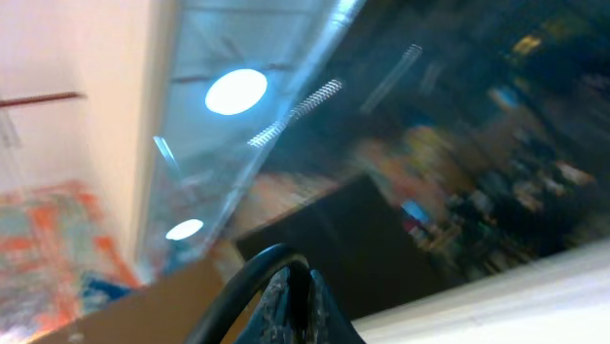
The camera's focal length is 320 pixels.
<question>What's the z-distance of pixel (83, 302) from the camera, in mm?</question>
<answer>2204 mm</answer>
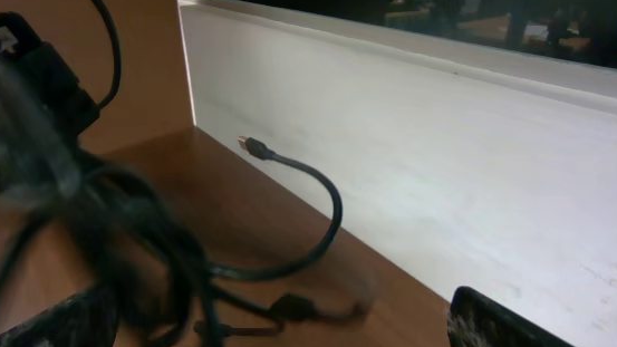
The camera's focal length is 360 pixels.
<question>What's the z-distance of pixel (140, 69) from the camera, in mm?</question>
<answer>975 mm</answer>
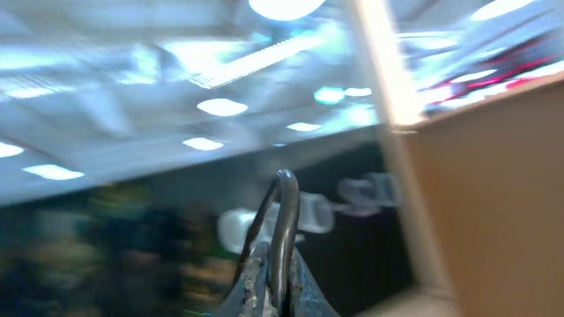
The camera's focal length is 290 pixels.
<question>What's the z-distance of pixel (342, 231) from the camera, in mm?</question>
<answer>669 mm</answer>
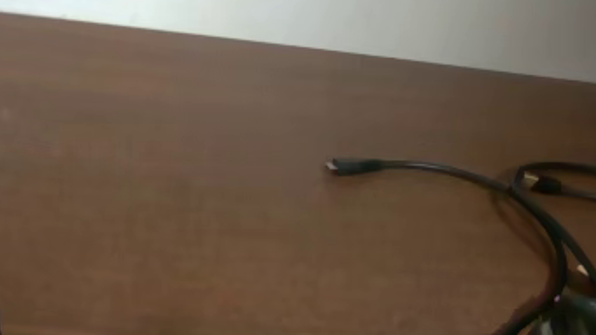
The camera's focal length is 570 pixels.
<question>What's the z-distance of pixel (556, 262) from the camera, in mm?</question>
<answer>397 mm</answer>
